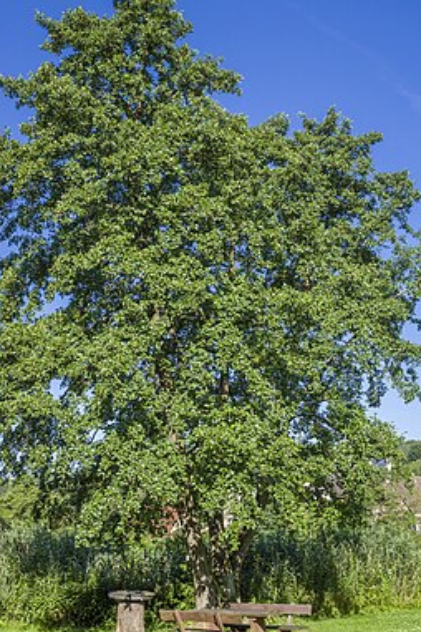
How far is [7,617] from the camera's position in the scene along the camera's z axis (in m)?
17.8

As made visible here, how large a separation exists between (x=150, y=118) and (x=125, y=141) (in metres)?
2.51

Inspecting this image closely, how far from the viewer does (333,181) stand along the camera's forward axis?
2311cm

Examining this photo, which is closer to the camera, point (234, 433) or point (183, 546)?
point (234, 433)

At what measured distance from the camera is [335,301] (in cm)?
1871

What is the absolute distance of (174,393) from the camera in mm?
15621

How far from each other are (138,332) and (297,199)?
7737mm

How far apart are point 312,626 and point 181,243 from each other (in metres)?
8.90

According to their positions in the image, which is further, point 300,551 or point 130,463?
point 300,551

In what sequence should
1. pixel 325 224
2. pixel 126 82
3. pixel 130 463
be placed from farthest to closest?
pixel 325 224
pixel 126 82
pixel 130 463

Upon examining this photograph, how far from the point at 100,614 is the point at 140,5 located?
15349 mm

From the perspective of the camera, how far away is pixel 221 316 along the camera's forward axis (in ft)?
51.5

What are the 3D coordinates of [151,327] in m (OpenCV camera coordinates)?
(-1.22, 0.24, 15.38)

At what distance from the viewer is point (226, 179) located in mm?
17830

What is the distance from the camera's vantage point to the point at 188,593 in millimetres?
18559

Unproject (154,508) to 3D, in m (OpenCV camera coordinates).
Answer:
(-1.21, 4.20, 16.24)

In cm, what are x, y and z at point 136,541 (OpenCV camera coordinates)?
(-159, 485, 1601)

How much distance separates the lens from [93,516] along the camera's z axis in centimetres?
1470

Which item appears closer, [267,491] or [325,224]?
[267,491]

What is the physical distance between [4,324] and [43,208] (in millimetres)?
2968

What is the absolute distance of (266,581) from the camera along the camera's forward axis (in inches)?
739

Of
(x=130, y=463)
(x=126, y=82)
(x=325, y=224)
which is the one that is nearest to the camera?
(x=130, y=463)

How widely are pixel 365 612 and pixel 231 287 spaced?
8849 millimetres
